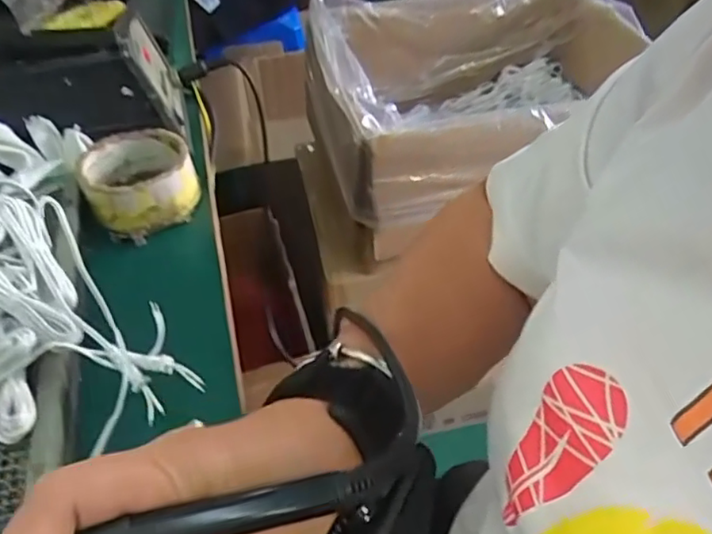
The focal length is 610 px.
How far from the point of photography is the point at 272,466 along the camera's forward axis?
21.2 cm

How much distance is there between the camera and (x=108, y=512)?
0.184 metres

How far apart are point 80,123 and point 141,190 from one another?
10.4 cm

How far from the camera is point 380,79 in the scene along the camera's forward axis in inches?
39.73

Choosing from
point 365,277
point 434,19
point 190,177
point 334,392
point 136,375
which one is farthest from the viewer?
point 434,19

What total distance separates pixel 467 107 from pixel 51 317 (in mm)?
858

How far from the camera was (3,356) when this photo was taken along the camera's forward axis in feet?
1.006

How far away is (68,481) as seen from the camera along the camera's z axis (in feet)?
0.588

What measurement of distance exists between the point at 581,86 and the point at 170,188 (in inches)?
32.61

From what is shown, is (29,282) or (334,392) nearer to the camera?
(334,392)

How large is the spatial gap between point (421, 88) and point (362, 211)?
0.398 meters

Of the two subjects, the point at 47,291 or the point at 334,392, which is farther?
the point at 47,291

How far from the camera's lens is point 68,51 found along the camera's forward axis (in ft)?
1.467

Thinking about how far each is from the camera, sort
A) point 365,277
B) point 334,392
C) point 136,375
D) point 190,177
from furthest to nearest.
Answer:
point 365,277, point 190,177, point 136,375, point 334,392

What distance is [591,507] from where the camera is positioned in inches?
7.65

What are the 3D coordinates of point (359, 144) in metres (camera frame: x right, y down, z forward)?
(0.004, -0.142, 0.707)

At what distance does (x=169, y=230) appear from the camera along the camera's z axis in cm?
46.4

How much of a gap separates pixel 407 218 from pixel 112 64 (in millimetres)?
406

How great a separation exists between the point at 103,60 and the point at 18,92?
0.068 m

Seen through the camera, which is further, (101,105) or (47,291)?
(101,105)

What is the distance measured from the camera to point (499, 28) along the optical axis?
3.376 feet

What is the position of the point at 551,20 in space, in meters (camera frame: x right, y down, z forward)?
(0.324, -0.408, 1.011)

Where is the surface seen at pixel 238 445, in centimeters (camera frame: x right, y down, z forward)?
(-4.1, 6.3, 21.5)
